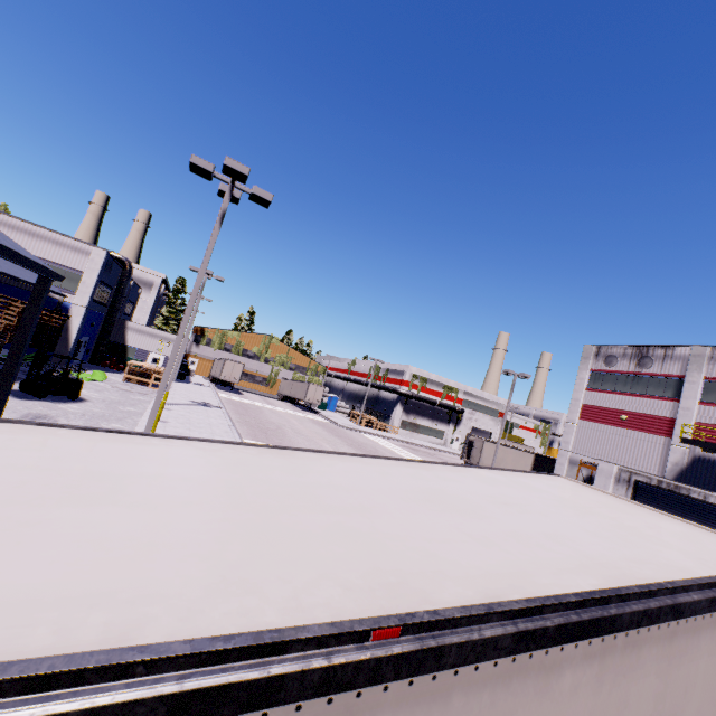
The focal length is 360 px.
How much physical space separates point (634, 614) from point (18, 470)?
3.74m

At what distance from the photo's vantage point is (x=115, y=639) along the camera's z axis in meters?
1.10

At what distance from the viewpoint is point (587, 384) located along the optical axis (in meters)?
32.6

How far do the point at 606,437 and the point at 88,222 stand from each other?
8977 centimetres

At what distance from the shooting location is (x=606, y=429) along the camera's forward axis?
30047 millimetres

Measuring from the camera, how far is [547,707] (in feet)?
6.03

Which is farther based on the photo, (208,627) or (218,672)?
(208,627)

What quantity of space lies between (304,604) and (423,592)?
599 millimetres

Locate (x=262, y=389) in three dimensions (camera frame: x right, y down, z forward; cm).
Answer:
(-1717, 572, 6425)

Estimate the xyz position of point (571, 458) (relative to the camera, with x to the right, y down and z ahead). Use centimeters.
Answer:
(1898, 892, 3189)

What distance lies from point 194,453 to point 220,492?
88cm

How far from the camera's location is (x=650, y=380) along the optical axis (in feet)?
93.3

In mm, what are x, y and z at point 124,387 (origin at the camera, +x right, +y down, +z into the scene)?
(-18234, 2317, 27984)

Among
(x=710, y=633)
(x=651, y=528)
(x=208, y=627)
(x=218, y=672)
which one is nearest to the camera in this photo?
(x=218, y=672)

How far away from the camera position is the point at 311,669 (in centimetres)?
125

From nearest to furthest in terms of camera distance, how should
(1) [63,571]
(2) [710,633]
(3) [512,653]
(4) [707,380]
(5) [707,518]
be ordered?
(1) [63,571], (3) [512,653], (2) [710,633], (5) [707,518], (4) [707,380]

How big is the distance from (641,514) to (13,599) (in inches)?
222

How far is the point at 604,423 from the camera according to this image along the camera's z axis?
3033 cm

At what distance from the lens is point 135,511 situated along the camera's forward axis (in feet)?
6.24

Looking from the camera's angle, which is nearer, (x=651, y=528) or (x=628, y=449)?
(x=651, y=528)

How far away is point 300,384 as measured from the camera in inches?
2180

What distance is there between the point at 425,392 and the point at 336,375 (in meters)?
25.4

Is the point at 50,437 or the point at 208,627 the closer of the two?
the point at 208,627
